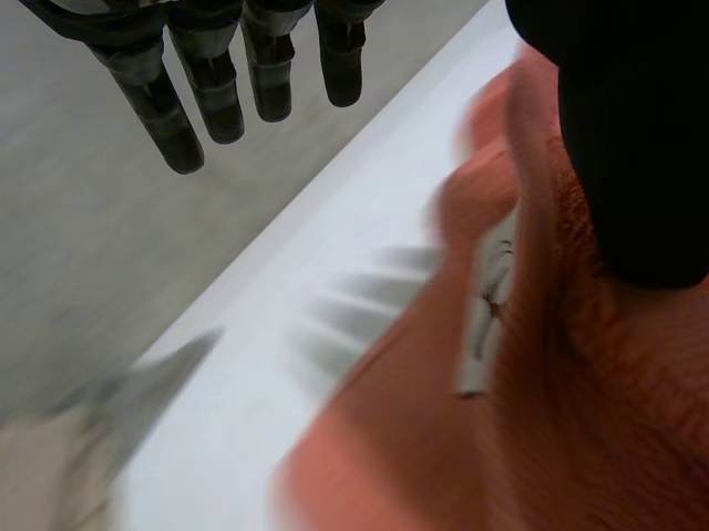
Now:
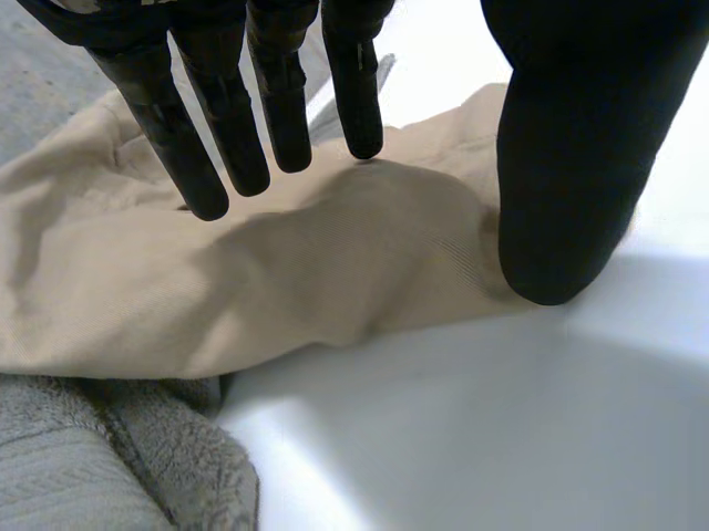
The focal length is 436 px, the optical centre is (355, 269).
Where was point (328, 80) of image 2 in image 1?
[238, 255]
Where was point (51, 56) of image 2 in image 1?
out of view
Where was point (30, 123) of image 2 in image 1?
out of view
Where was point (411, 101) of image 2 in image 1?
[162, 459]
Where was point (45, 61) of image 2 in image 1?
out of view
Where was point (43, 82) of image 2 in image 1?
out of view
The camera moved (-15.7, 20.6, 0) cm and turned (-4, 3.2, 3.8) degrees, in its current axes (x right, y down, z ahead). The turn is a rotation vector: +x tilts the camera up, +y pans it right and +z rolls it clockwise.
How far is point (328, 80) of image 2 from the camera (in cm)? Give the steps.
Match in image 1: (238, 255)
Lens distortion: small
With the camera's turn undone = (238, 255) rotated by (4, -3.2, -3.8) degrees = (209, 233)
Parallax in y = 233 - 80 = 153 px
Pixels from centre = 233 - 269 = -36 px
Depth = (focal length * move down - pixels from centre * move ahead) / parallax = (436 * 20.6 - (-36) * 0) / 153 = (8981.6 - 0) / 153 = 8981.6 / 153 = 58.7 cm
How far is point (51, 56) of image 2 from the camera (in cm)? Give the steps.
Match in image 1: out of view, so can't triangulate
Depth by eye: about 42.8 cm
